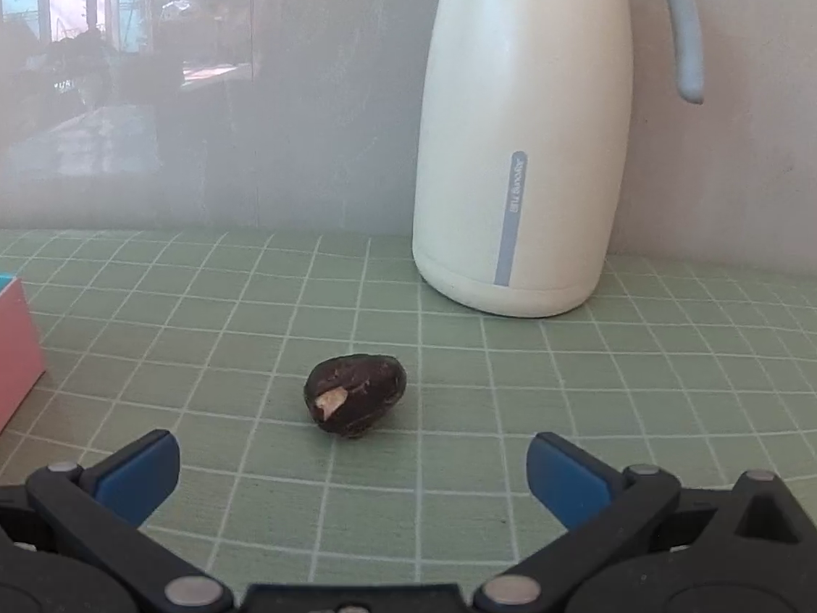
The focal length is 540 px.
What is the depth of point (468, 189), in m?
0.28
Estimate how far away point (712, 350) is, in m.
0.27
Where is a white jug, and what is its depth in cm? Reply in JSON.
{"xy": [530, 56], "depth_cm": 23.4}
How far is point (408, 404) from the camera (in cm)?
24.0
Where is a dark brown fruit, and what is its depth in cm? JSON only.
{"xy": [349, 393], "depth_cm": 20.5}
